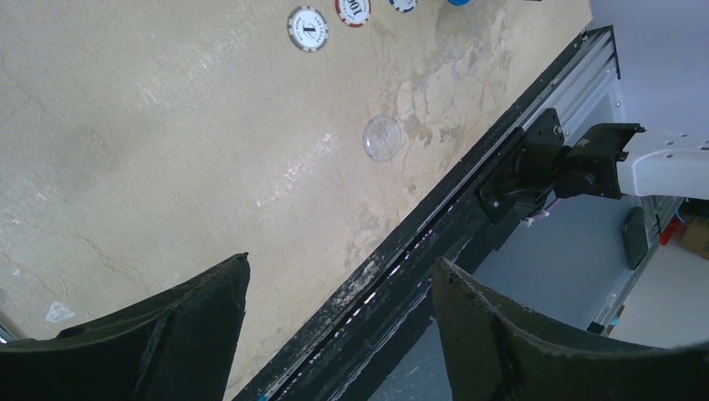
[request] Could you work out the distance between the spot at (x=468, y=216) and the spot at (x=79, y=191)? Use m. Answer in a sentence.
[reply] The segment joining the spot at (x=468, y=216) and the spot at (x=79, y=191) has a length of 0.429 meters.
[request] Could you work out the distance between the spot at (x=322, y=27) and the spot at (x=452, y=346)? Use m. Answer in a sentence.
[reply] The segment joining the spot at (x=322, y=27) and the spot at (x=452, y=346) has a length of 0.318 meters.
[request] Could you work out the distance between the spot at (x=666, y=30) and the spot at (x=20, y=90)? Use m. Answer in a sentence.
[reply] The segment joining the spot at (x=666, y=30) and the spot at (x=20, y=90) has a length of 0.788 meters.
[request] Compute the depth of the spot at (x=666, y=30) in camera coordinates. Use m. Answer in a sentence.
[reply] From the lens, the spot at (x=666, y=30) is about 0.547 meters away.
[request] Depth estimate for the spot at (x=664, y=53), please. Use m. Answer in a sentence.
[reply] Measured from the camera, the spot at (x=664, y=53) is 0.569 meters away.
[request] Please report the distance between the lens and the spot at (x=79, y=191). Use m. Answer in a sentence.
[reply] The camera sees the spot at (x=79, y=191) at a depth of 0.267 meters.
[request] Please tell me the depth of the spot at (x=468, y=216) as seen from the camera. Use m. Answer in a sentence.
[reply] The spot at (x=468, y=216) sits 0.497 meters from the camera.
